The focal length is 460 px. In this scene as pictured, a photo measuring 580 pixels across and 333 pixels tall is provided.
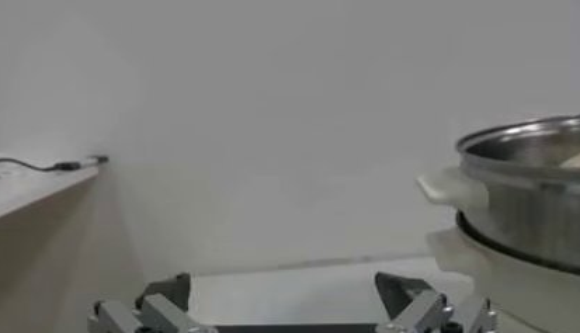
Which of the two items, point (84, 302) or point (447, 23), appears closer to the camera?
point (447, 23)

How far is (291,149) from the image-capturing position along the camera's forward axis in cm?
72.9

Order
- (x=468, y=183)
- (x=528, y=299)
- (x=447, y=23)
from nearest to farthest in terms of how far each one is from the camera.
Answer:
(x=528, y=299), (x=468, y=183), (x=447, y=23)

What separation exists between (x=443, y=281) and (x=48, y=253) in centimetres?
64.6

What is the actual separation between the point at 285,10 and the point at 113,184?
0.393 metres

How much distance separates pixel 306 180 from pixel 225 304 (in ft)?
0.746

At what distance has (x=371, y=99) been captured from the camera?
711mm

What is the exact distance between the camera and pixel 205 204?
75.1 centimetres

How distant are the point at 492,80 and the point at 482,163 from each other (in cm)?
38.1

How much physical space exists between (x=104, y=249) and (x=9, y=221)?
0.174m

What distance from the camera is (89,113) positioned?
28.60 inches

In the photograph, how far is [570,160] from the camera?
0.473 m

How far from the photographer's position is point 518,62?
0.694 meters

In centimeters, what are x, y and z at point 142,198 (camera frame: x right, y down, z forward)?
(-24.6, 5.4, 75.1)

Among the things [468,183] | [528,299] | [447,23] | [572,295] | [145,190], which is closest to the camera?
[572,295]

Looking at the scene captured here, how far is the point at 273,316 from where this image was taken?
61.0cm

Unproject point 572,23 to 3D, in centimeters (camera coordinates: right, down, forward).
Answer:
(39.9, -20.3, 68.0)

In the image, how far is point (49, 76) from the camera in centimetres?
71.7

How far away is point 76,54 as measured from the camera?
709 mm

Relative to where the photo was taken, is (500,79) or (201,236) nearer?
(500,79)

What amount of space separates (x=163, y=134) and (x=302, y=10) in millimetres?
287

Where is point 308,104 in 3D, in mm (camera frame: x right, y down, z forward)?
(26, -95, 715)
